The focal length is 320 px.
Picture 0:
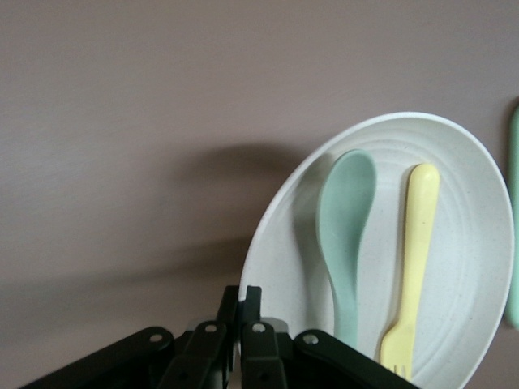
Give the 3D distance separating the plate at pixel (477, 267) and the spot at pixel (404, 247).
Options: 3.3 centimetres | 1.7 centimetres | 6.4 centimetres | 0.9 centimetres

6.4 centimetres

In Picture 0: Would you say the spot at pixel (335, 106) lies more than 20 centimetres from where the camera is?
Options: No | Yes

Yes

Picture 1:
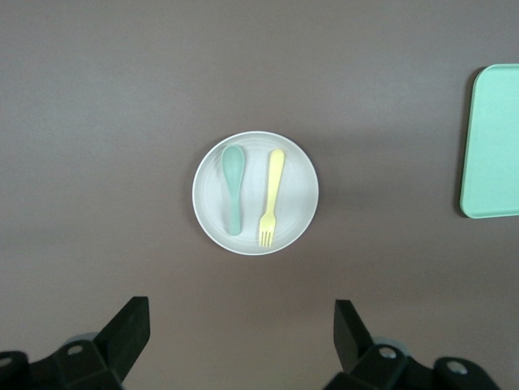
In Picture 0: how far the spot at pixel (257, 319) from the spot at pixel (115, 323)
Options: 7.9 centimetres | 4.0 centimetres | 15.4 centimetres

15.4 centimetres

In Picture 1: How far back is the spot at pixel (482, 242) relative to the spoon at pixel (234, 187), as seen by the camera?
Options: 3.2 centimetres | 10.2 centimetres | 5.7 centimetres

10.2 centimetres

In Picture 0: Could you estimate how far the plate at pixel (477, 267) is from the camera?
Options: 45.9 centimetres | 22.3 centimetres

22.3 centimetres

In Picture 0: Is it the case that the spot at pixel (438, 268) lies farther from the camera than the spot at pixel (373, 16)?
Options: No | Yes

No

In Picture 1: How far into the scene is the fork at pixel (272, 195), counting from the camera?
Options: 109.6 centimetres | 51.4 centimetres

51.4 centimetres

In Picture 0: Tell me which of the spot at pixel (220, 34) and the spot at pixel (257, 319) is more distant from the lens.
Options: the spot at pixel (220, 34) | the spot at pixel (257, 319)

the spot at pixel (220, 34)

